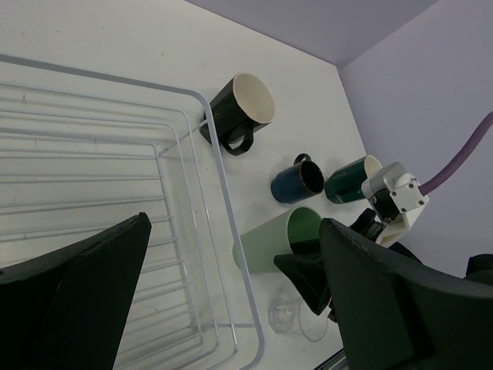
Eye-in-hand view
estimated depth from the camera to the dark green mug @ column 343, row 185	0.621 metres
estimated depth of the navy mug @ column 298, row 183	0.502 metres
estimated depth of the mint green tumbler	0.387 metres
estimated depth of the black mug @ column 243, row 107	0.435 metres
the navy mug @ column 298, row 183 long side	0.094 metres
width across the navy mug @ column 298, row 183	0.063 metres
